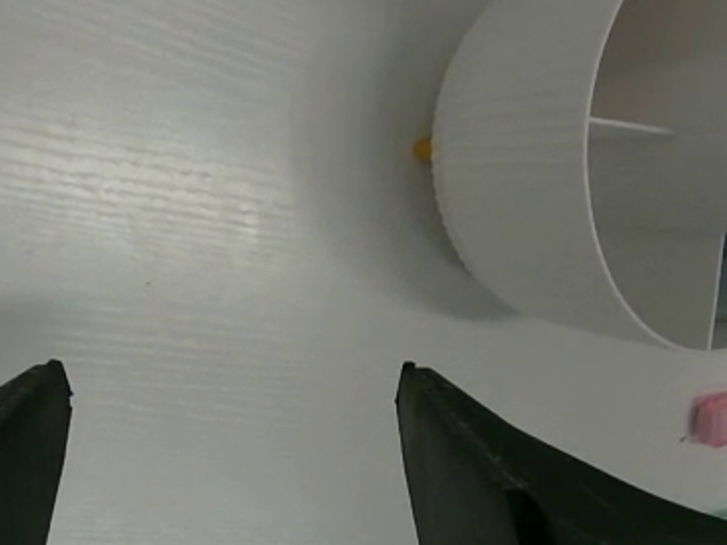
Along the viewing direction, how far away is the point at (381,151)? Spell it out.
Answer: thirty-two centimetres
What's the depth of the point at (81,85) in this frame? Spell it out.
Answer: twenty-five centimetres
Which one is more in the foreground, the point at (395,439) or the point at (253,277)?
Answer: the point at (253,277)
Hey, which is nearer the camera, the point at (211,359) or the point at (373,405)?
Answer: the point at (211,359)
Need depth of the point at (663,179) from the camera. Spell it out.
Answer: twenty-eight centimetres
